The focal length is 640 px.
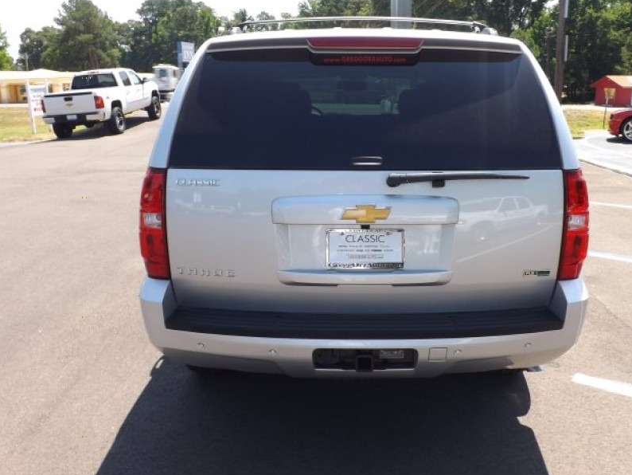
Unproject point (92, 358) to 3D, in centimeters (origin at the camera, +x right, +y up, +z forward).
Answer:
(-156, -84, 451)

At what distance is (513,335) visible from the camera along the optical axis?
289cm

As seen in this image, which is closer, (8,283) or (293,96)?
(293,96)

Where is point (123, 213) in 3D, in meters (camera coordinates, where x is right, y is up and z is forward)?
(-2.81, 0.36, 9.40)

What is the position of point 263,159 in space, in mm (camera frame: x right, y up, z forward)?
(-242, 356, 2925)

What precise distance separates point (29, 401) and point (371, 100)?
272 cm

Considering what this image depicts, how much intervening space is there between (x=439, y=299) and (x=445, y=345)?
0.83 feet

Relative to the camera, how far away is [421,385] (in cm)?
403

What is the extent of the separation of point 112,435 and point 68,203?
7.52m

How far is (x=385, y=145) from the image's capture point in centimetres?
290

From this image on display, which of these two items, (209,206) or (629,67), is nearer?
(209,206)

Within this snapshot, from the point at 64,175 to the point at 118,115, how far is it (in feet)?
29.5

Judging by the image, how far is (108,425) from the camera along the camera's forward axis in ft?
11.8

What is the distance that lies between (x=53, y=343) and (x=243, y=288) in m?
2.45

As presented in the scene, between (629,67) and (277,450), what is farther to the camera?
(629,67)

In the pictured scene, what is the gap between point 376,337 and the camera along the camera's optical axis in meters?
2.84

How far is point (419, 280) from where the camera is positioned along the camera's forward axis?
115 inches

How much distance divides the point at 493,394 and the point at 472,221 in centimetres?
148

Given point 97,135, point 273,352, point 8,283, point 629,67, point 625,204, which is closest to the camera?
point 273,352

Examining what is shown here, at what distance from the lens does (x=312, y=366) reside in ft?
9.57

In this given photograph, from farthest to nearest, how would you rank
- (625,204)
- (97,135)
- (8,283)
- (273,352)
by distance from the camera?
(97,135) → (625,204) → (8,283) → (273,352)

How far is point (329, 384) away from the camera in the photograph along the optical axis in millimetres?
4031

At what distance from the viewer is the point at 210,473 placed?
10.3 feet
